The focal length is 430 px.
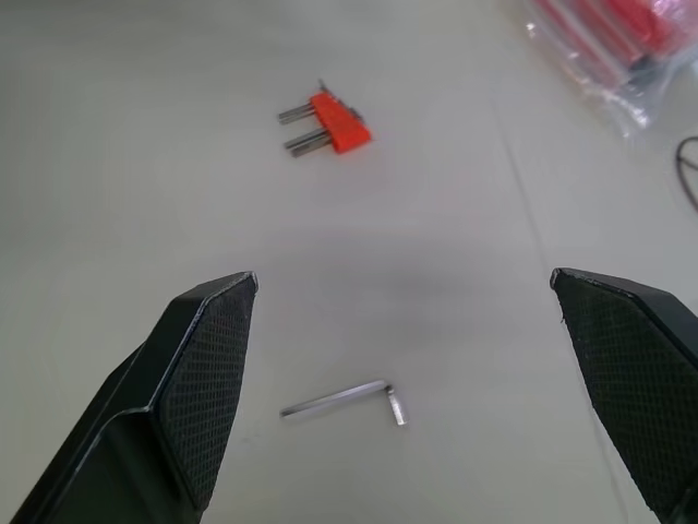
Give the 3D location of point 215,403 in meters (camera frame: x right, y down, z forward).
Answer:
(-0.022, 0.025, 0.075)

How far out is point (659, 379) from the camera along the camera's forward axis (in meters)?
0.067

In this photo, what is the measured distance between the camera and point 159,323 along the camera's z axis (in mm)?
73

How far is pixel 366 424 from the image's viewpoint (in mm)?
229

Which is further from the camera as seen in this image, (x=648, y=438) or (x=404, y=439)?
(x=404, y=439)

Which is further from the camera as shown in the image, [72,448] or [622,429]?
[622,429]

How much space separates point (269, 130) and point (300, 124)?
0.022 metres

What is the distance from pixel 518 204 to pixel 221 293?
11.79 inches

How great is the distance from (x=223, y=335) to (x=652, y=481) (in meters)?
0.076

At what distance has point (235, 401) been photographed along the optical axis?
0.280 feet

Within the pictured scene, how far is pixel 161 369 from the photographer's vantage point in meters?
0.061

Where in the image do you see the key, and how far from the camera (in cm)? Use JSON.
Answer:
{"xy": [361, 390], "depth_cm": 23.6}

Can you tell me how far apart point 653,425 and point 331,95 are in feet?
0.964

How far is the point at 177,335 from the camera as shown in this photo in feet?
0.221

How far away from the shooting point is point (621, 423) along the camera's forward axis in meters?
0.077

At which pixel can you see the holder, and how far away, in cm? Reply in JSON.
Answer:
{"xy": [337, 121], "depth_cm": 30.4}

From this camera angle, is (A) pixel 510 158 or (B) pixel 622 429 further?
(A) pixel 510 158

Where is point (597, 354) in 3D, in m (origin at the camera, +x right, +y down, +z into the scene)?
(0.050, 0.018, 0.084)

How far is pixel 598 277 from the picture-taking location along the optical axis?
88 millimetres
